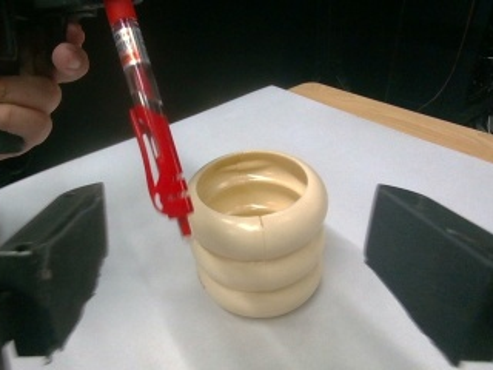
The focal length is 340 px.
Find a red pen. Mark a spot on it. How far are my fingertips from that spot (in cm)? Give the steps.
Where the fingertips would meet: at (229, 204), depth: about 11.2 cm
Red pen: at (165, 181), depth: about 13.8 cm
Ahead = object depth - fingertip depth = 13.8 - 11.2 = 2.6 cm
Right of the fingertips: about -2.4 cm
Down from the fingertips: about -0.8 cm
Total distance = sqrt(ahead^2 + right^2 + down^2) = sqrt(2.6^2 + (-2.4)^2 + (-0.8)^2) = 3.6 cm
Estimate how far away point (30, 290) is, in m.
0.064
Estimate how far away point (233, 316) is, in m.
0.264
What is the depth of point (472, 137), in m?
0.436
